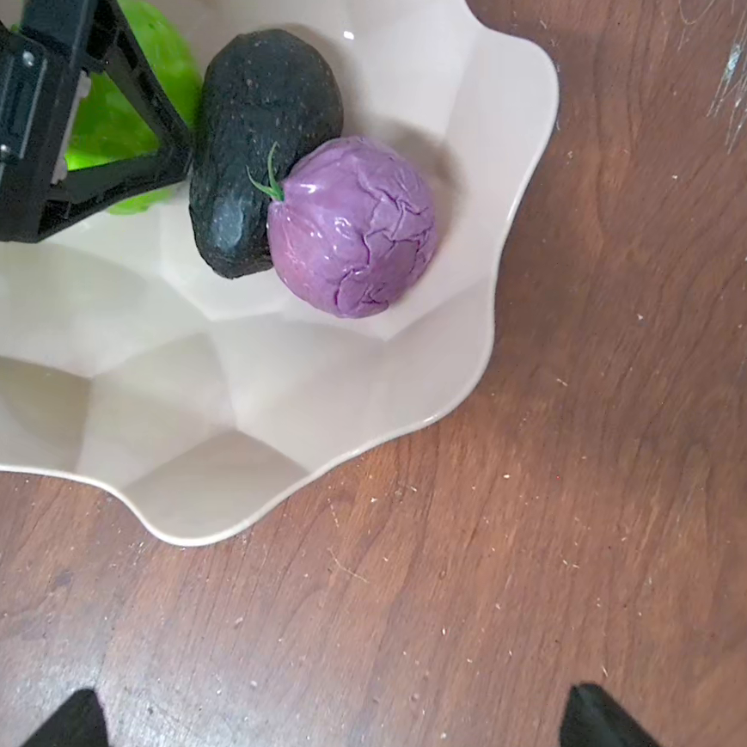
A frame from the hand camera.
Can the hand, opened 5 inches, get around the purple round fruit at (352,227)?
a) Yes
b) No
a)
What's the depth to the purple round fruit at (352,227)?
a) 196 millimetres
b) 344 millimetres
a)
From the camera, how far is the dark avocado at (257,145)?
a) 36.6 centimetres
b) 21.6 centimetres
b)
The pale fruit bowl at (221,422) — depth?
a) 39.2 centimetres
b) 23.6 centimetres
b)
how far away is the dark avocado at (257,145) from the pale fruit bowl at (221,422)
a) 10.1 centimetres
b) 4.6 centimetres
a)
